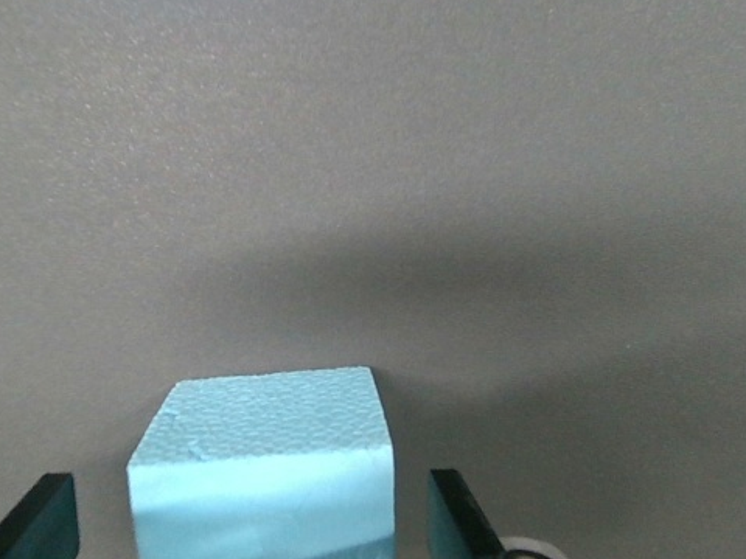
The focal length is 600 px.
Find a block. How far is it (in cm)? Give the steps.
Position in the image: (261, 477)
Opposite edges: (134, 518), (394, 507)
Span in the image = √((394 − 134)² + (518 − 507)²) = 260 px
Real span ≈ 5.5 cm
Depth = focal length × real span / span in the image = 600 × 5.5 / 260 = 12.7 cm
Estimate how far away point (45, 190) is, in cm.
18.0
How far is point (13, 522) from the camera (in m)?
0.12
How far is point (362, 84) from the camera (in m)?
0.17
